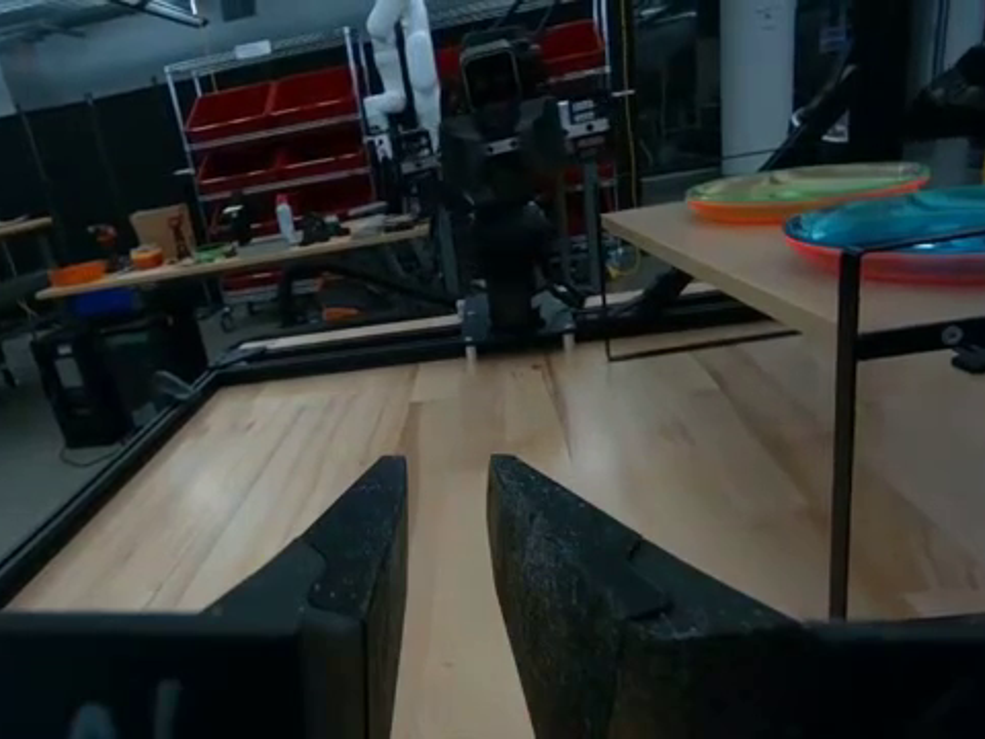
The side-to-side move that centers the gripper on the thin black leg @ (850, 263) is 16 centimetres right.
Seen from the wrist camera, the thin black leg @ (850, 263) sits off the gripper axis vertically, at 1 centimetre up.
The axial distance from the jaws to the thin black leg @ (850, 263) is 16 centimetres.
